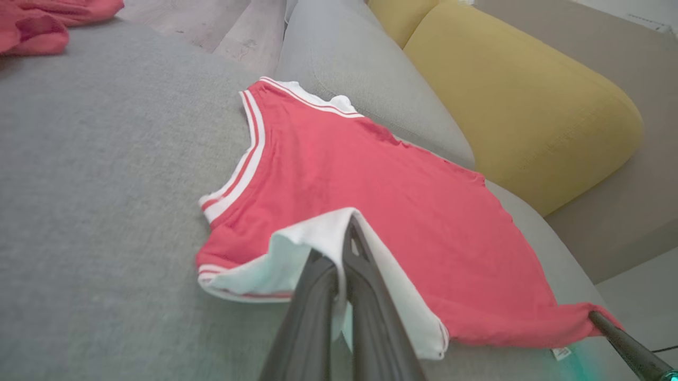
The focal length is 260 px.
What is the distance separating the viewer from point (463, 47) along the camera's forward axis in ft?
3.322

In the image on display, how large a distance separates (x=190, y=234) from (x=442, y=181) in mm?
333

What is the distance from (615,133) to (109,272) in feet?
3.142

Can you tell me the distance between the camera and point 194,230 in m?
0.161

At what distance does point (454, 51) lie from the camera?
41.56 inches

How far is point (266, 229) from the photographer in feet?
0.567

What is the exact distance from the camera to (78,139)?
0.159m

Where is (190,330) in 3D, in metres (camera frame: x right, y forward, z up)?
(-0.077, 0.132, -0.067)

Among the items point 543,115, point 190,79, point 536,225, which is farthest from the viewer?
point 543,115

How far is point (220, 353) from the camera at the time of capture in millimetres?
132

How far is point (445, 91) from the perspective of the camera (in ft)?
3.368

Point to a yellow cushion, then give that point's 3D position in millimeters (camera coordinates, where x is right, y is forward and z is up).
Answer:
[519, 106], at (520, 729, 278)

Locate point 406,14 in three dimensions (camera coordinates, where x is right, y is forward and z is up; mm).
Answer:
(398, 1500, 1114)

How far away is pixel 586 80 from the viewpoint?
62.1 cm

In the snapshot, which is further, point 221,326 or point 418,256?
point 418,256

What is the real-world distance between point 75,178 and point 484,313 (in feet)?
1.067

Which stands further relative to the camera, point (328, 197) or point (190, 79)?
point (190, 79)

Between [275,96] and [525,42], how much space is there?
3.051 feet
